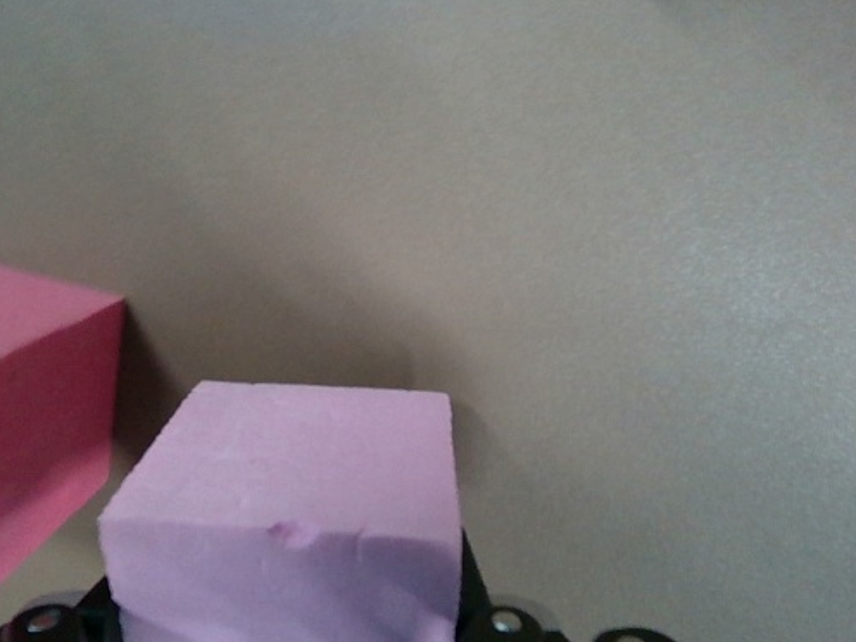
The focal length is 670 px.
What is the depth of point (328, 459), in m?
0.130
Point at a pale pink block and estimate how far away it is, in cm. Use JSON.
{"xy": [282, 534], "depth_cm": 11.2}
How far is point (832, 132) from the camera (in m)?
0.145
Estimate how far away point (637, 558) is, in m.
0.180
